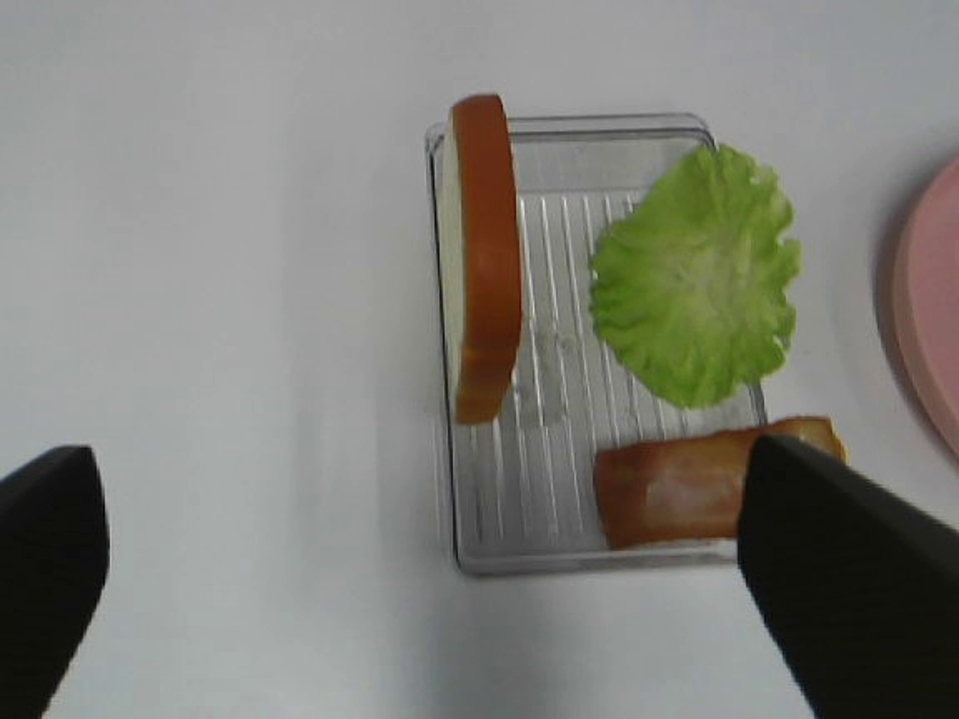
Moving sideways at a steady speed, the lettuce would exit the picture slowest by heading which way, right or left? left
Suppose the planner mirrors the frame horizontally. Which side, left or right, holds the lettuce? left
